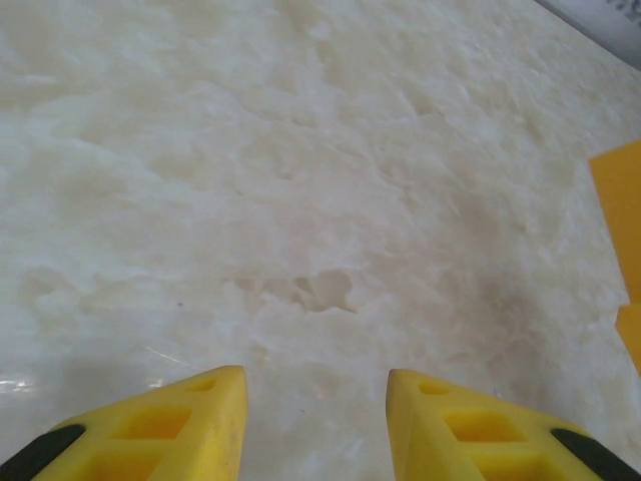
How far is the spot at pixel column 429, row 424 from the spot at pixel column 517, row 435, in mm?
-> 14 mm.
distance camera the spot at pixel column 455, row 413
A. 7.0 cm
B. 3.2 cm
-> A
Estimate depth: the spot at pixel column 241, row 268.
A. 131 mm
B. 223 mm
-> B
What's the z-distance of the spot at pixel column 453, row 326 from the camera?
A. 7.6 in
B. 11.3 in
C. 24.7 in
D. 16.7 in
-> B
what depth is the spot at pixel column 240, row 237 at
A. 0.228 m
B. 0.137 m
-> A
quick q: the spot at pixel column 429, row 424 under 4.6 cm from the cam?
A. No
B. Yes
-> A
